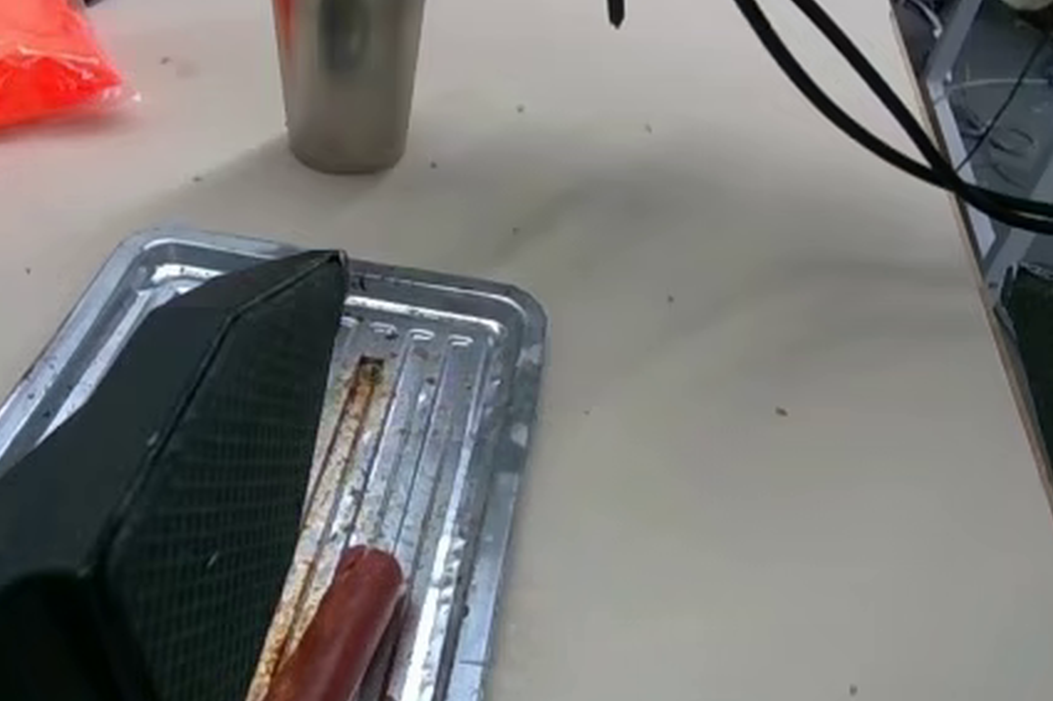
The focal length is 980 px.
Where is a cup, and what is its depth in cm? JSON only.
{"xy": [345, 68], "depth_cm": 34.1}
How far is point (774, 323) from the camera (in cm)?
33.9
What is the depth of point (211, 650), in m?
0.068
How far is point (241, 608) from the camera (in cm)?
7.3
